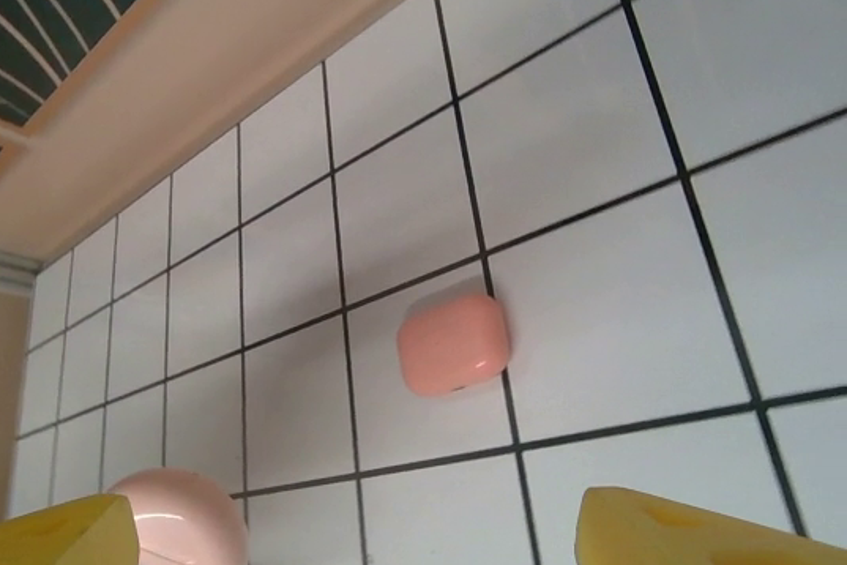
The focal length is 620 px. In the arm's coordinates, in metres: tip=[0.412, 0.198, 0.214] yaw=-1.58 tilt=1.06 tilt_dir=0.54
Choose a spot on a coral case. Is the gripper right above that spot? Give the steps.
Coral case: at (451, 343)
Spot straight below the gripper: (726, 530)
Offset right in the image ≈ -0.096 m
Offset up in the image ≈ 0.089 m
Image right, in the arm's axes = (cos(yaw), sin(yaw)) = (cos(-1.58), sin(-1.58)) = (-0.009, -1.000)
Image up, in the arm's axes = (-sin(yaw), cos(yaw)) = (1.000, -0.009)
Move = offset right × image right + offset up × image up = -0.096 × (-0.009, -1.000) + 0.089 × (1.000, -0.009) = (0.090, 0.095) m
Goal = tip + move = (0.412, 0.198) + (0.090, 0.095) = (0.502, 0.293) m
Distance to move = √(0.090² + 0.095²) = 0.131 m
Lined up (within 0.02 m)? 0.131 ≥ 0.02, so no
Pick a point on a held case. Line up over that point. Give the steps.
Held case: at (177, 543)
Spot straight below the gripper: (726, 530)
Offset right in the image ≈ -0.095 m
Offset up in the image ≈ -0.002 m
Image right, in the arm's axes = (cos(yaw), sin(yaw)) = (cos(-1.58), sin(-1.58)) = (-0.009, -1.000)
Image up, in the arm's axes = (-sin(yaw), cos(yaw)) = (1.000, -0.009)
Move = offset right × image right + offset up × image up = -0.095 × (-0.009, -1.000) + (-0.002) × (1.000, -0.009) = (-0.001, 0.095) m
Goal = tip + move = (0.412, 0.198) + (-0.001, 0.095) = (0.411, 0.293) m
Distance to move = √((-0.001)² + 0.095²) = 0.095 m
Lined up to begin with (within 0.02 m)? 0.095 ≥ 0.02, so no
